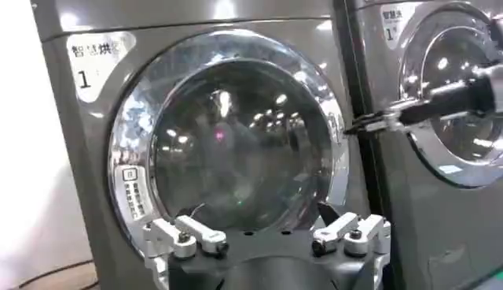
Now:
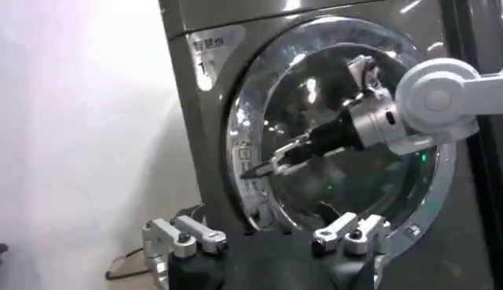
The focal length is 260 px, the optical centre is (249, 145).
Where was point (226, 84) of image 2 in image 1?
[111, 97]
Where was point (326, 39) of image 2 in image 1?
[226, 51]
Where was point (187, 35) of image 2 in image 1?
[66, 38]
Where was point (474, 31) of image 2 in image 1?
[364, 56]
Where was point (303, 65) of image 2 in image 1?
[201, 78]
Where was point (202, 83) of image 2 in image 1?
[83, 93]
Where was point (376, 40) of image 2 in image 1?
[275, 58]
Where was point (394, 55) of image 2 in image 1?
[292, 74]
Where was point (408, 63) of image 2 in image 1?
[305, 82]
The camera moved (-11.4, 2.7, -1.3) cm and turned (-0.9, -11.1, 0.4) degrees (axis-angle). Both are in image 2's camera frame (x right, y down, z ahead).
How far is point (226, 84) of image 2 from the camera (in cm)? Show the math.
Same point in image 1: (111, 97)
Lens distortion: small
Without the rotation = (111, 97) rotated by (0.9, 11.1, -0.4) degrees = (170, 97)
Disparity in x = 170 − 226 = -56 px
Pixels from centre = 170 − 249 = -79 px
Depth = (focal length × move right − pixels from centre × move ahead) / disparity = (260 × (-11.4) − (-79) × (-1.3)) / (-56) = (-2964 − 102.7) / (-56) = -3066.7 / (-56) = 54.8 cm
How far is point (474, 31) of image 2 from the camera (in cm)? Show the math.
Same point in image 1: (364, 56)
Lens distortion: small
Without the rotation = (364, 56) rotated by (0.9, 11.1, -0.4) degrees = (431, 40)
Disparity in x = 431 − 474 = -43 px
Pixels from centre = 431 − 249 = 182 px
Depth = (focal length × move right − pixels from centre × move ahead) / disparity = (260 × (-11.4) − 182 × (-1.3)) / (-43) = (-2964 − (-236.6)) / (-43) = -2727.4 / (-43) = 63.4 cm
